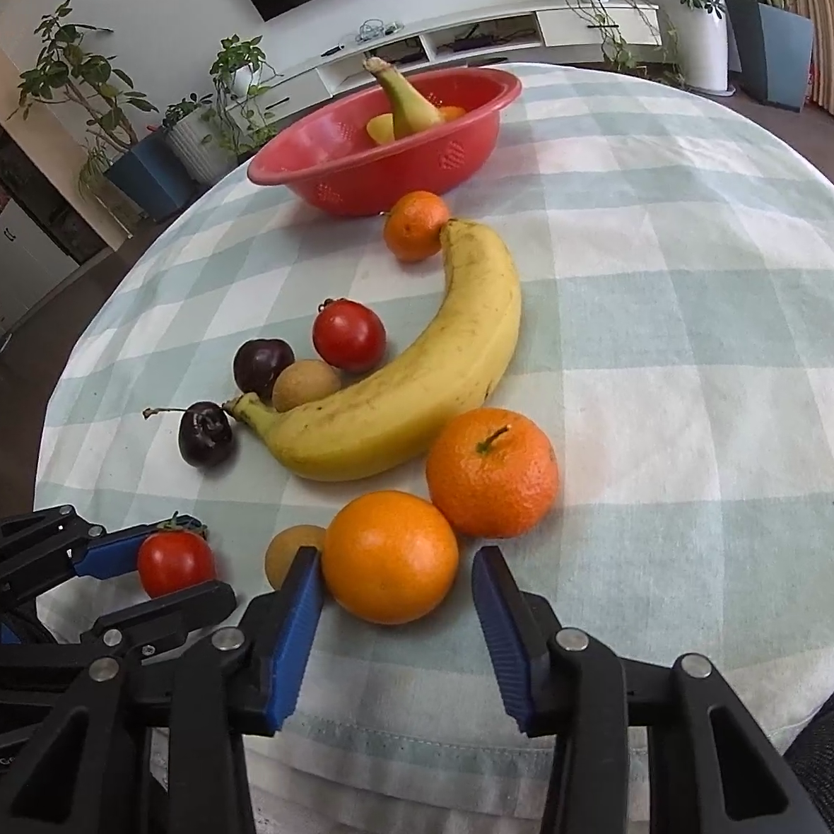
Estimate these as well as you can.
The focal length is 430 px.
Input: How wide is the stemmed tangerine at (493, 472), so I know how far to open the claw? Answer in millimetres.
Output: approximately 37 millimetres
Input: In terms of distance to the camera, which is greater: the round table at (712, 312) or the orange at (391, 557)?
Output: the round table
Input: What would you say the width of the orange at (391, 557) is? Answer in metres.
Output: approximately 0.037 metres
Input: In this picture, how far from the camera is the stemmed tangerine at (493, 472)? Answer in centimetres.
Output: approximately 11.1 centimetres
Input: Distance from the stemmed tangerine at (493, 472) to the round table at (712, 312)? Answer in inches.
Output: approximately 4.8 inches
